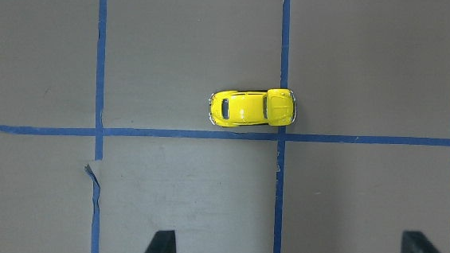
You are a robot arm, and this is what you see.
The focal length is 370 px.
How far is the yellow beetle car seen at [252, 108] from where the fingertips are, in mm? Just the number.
297
